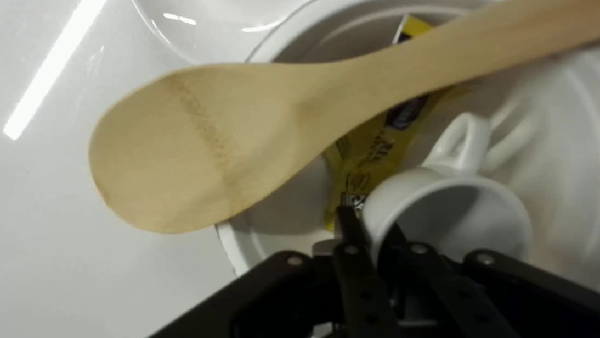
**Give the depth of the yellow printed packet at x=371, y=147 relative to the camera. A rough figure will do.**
19cm.

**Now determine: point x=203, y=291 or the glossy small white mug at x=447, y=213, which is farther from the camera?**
Point x=203, y=291.

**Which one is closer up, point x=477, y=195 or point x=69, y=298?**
Point x=477, y=195.

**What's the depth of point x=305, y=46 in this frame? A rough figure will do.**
17cm.

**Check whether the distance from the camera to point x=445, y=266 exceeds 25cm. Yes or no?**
No.

